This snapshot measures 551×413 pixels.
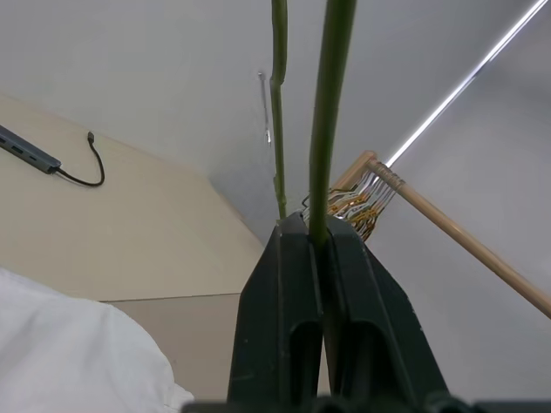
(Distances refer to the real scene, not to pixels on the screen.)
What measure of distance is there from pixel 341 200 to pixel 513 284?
356mm

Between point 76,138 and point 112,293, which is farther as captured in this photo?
point 76,138

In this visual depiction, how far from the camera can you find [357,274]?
0.220 ft

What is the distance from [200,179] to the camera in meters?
0.859

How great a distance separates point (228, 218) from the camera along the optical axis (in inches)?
31.64

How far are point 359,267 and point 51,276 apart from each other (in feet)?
1.067

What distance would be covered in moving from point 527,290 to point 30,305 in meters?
0.746

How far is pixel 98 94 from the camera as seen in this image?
0.564 metres

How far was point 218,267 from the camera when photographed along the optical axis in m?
0.556

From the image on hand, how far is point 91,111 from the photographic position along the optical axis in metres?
0.576

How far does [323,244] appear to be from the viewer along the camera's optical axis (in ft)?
0.253

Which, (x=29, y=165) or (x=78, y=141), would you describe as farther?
(x=78, y=141)

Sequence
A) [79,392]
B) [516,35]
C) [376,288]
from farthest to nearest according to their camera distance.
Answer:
1. [516,35]
2. [79,392]
3. [376,288]

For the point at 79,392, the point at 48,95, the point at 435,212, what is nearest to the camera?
the point at 79,392

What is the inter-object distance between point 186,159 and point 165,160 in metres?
0.051

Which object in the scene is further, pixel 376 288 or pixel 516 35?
pixel 516 35

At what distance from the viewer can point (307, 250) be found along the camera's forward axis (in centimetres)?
7.2

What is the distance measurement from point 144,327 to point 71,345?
0.321 ft

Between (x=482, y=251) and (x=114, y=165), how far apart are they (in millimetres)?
698

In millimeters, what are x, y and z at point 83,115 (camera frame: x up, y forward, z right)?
(153, 570, -321)

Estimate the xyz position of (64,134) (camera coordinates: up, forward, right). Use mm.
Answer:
(116, 547, -340)

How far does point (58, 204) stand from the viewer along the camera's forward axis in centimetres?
40.0

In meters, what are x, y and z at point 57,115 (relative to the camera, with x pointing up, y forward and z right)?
(0.146, 0.543, -0.349)
